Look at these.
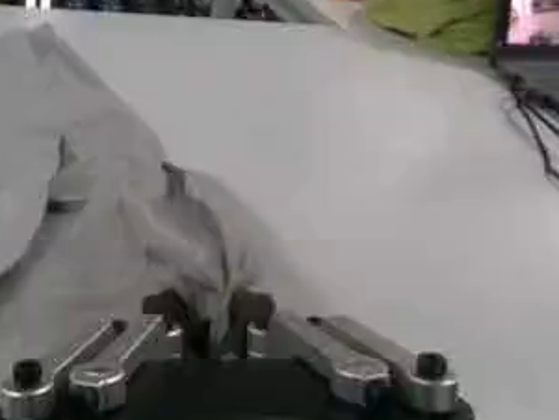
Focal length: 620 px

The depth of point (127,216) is 338 millimetres.
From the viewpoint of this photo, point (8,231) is 308 millimetres away.
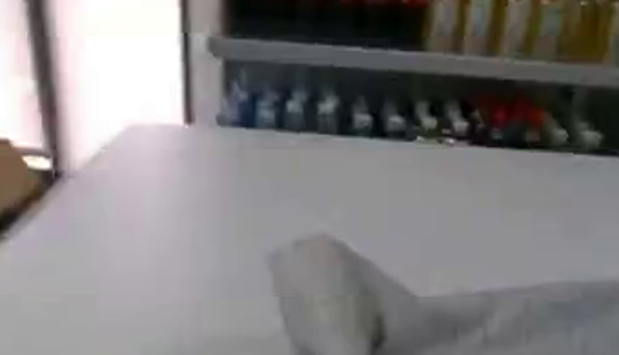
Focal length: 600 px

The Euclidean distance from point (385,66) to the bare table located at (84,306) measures 1058 millimetres.
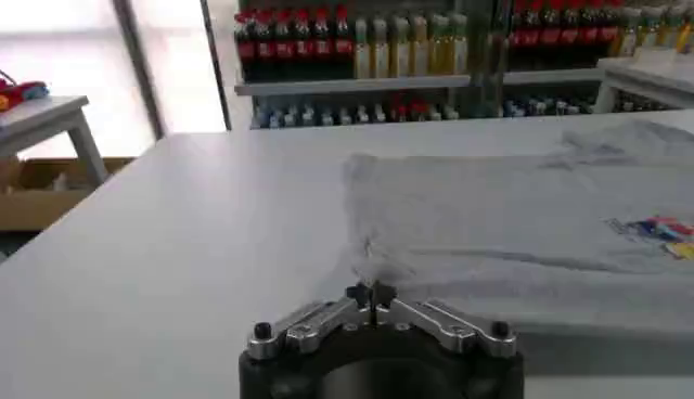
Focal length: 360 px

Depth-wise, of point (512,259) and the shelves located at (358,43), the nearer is point (512,259).
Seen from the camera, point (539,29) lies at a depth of 1301 millimetres.
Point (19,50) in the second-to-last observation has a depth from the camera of 2018 millimetres.
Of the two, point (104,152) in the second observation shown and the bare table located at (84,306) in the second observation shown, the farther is point (104,152) in the second observation shown.
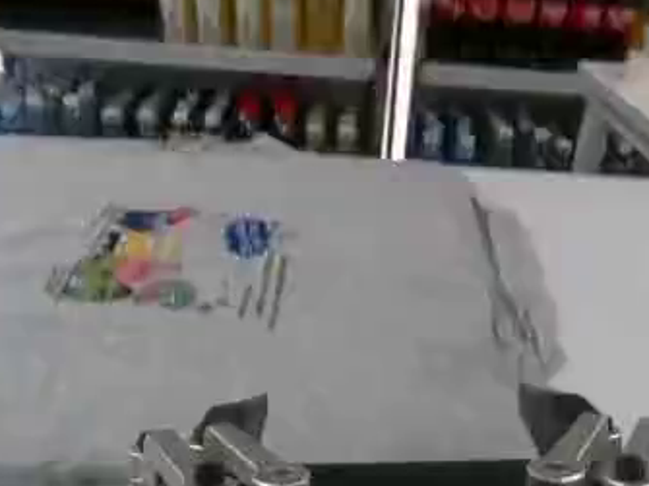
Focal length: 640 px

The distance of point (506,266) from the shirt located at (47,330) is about 268 millimetres.
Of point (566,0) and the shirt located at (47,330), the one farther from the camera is point (566,0).
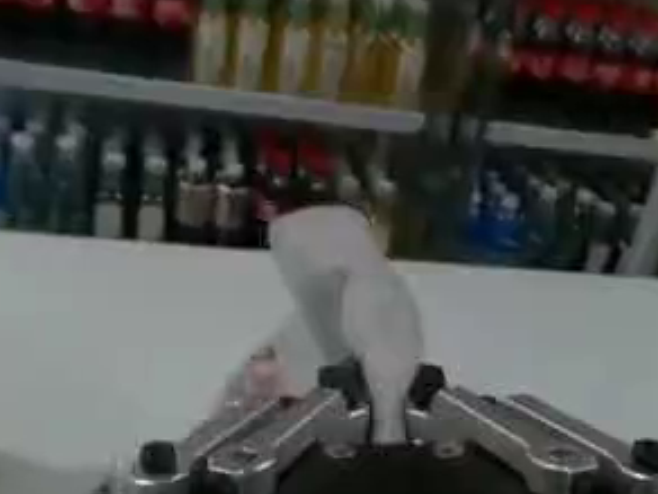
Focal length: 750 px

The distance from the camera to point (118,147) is 1362 millimetres.
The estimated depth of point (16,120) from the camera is 1384 millimetres.
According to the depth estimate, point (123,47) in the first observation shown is 558 millimetres from the camera.
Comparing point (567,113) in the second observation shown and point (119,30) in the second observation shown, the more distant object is point (119,30) in the second observation shown.
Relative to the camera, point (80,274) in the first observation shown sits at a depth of 299 millimetres.
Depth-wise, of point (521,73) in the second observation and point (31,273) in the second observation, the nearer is point (31,273) in the second observation.
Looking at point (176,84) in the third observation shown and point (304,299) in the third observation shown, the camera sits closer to point (304,299) in the third observation shown.
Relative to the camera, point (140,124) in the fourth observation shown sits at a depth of 1357 millimetres.
